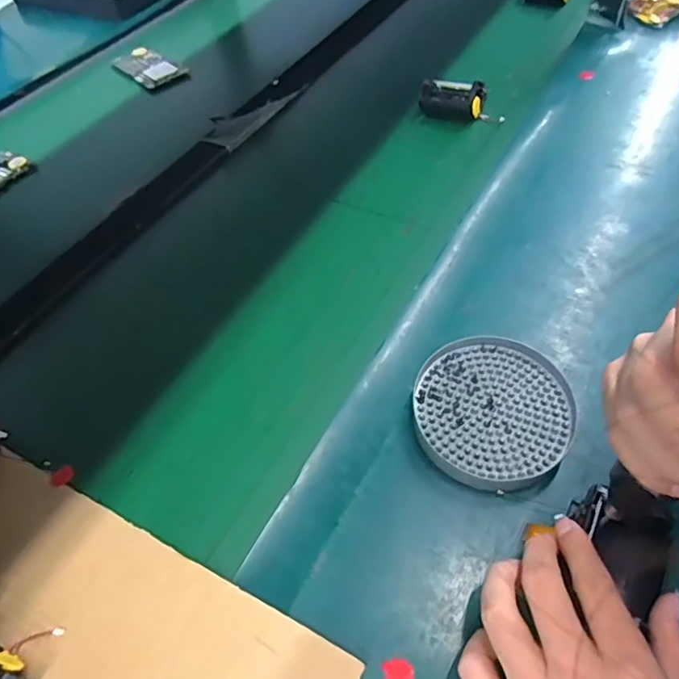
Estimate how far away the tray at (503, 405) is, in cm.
38.3
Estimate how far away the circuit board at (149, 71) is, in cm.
76.2
